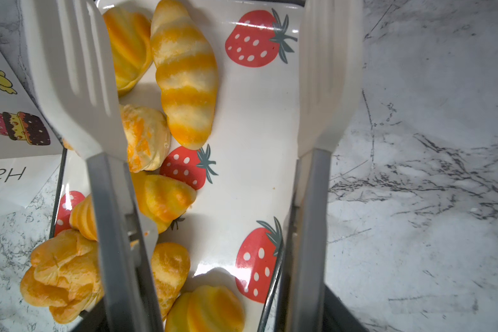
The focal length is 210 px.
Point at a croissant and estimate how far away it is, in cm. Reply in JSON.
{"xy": [183, 53], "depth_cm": 18.6}
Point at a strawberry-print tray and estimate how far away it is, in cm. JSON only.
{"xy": [240, 171], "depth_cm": 21.0}
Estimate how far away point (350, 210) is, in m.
0.186
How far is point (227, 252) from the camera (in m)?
0.215
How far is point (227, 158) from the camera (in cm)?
21.3
